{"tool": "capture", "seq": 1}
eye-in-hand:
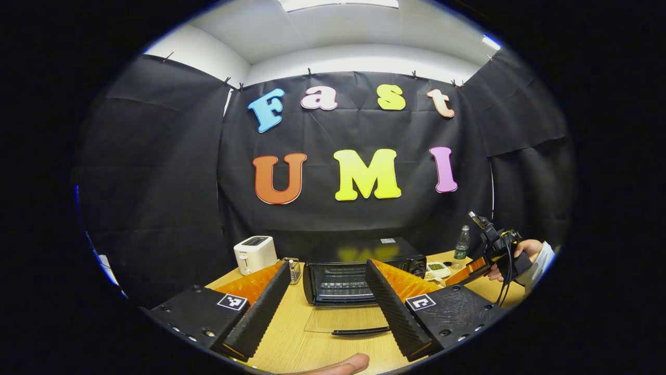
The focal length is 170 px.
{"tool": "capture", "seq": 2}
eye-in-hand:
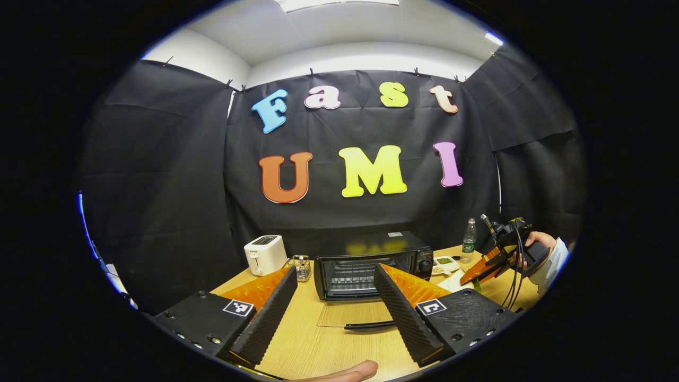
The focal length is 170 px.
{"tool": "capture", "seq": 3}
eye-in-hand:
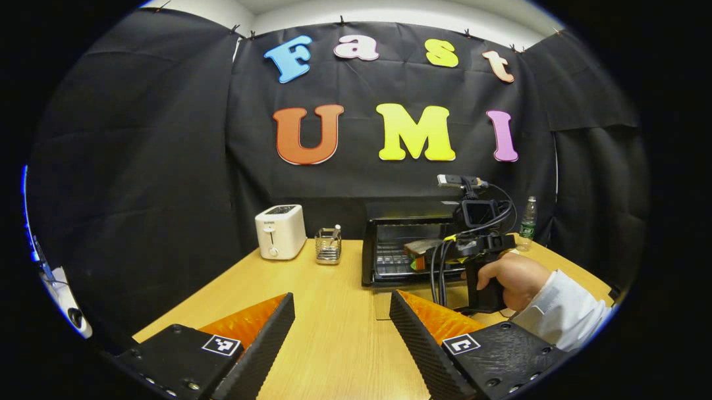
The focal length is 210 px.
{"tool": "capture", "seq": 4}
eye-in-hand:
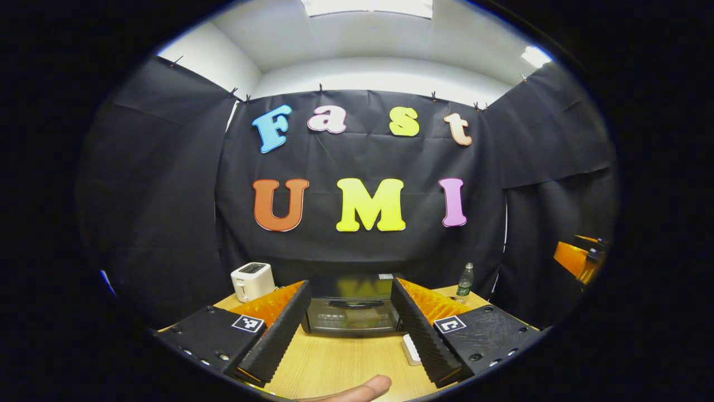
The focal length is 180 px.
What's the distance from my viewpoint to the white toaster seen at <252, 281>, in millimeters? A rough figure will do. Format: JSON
{"estimate_mm": 517}
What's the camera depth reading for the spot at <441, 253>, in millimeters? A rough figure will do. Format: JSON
{"estimate_mm": 809}
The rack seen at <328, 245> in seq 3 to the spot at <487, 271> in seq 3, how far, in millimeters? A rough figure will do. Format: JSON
{"estimate_mm": 459}
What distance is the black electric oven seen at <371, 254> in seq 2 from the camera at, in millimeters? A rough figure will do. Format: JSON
{"estimate_mm": 397}
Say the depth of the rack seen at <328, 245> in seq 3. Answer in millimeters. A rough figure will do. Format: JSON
{"estimate_mm": 608}
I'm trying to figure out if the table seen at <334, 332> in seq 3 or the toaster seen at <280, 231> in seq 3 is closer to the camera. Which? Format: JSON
{"estimate": "table"}
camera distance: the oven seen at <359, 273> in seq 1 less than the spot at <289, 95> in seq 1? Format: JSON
{"estimate": true}
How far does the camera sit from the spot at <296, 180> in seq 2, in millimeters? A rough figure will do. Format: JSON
{"estimate_mm": 845}
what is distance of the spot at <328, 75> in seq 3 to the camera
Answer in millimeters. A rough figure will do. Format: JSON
{"estimate_mm": 789}
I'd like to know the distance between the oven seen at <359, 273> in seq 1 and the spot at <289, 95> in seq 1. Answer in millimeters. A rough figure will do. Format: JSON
{"estimate_mm": 1140}
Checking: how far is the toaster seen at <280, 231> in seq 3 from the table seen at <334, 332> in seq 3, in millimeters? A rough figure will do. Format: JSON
{"estimate_mm": 370}
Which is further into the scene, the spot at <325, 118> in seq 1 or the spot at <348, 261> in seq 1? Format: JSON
{"estimate": "spot at <325, 118> in seq 1"}
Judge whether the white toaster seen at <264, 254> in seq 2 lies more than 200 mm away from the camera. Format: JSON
{"estimate": true}
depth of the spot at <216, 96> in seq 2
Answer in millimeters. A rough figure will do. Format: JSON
{"estimate_mm": 688}
